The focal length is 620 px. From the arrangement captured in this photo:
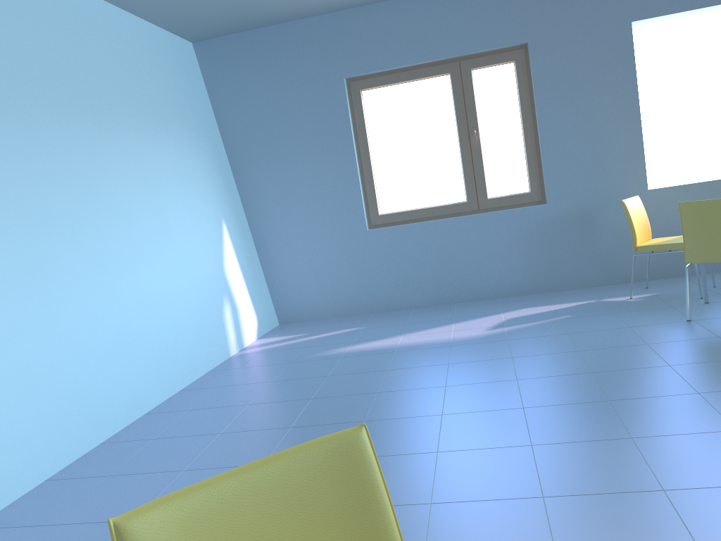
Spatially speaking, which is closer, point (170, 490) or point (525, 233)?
point (170, 490)

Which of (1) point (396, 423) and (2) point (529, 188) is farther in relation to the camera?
(2) point (529, 188)

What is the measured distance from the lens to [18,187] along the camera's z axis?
111 inches

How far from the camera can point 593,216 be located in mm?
4936

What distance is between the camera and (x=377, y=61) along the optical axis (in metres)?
5.06

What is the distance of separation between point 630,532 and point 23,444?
2.36m

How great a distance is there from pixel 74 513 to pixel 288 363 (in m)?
1.87

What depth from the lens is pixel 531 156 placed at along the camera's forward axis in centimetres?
501

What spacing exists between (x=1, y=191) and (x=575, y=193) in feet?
13.0

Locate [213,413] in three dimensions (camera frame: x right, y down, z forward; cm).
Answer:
(-77, 76, 330)

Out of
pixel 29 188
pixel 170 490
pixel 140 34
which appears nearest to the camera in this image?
pixel 170 490

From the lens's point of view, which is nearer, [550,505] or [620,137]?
[550,505]

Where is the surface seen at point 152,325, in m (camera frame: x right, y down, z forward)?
(-1.22, 0.32, 3.65)

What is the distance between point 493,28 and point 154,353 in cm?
348

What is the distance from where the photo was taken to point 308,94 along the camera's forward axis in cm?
519

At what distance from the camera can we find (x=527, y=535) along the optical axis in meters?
1.76

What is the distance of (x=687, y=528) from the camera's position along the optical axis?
1677 mm

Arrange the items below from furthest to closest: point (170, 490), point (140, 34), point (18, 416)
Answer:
point (140, 34) → point (18, 416) → point (170, 490)

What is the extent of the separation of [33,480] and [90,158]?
5.56 ft

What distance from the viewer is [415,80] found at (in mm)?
5092

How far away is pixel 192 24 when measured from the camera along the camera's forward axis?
15.8ft

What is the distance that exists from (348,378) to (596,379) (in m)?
1.34

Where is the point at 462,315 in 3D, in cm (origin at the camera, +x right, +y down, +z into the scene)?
(78, 34, 474)
